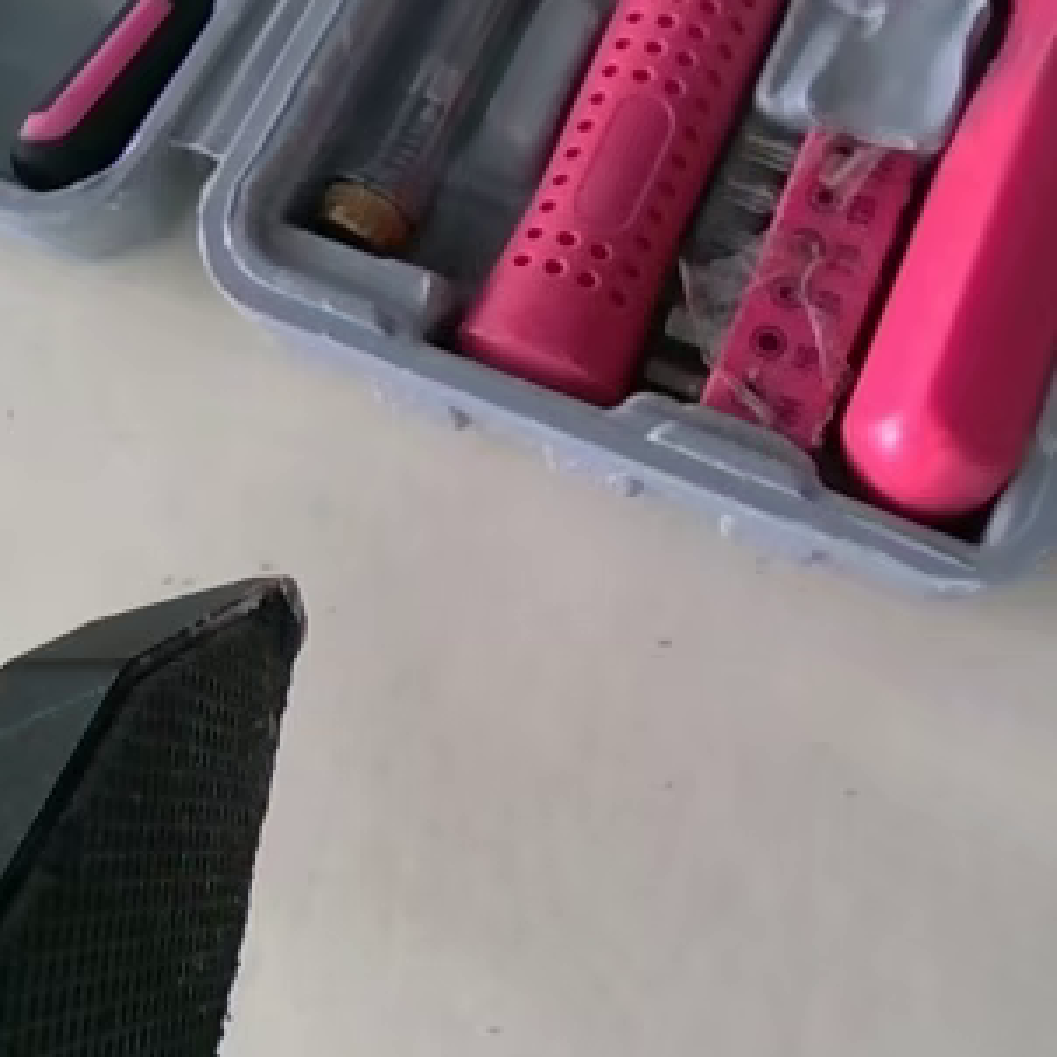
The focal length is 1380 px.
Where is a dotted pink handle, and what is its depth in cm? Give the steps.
Location: (568, 299)
Edges: (593, 63), (729, 128)
Apparent size = √((729 − 593)² + (128 − 63)²) = 151 px
True size ≈ 2.2 cm
Distance from the camera = focal length × true size ÷ apparent size = 1380 × 2.2 ÷ 151 = 20.1 cm
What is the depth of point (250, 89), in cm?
18.8
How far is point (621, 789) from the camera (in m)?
0.18
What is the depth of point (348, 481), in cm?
19.3
